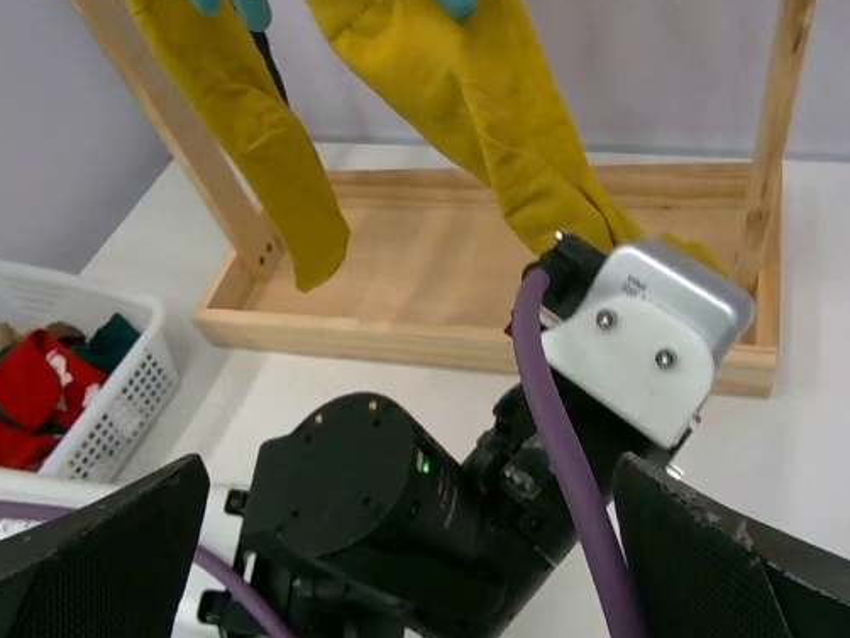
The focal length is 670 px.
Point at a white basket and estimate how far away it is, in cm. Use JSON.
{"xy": [22, 297], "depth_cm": 78.6}
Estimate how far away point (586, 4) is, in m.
0.673
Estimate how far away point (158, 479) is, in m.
0.125
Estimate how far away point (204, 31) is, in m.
0.396
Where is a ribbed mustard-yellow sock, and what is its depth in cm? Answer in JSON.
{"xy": [210, 56], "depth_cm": 40.5}
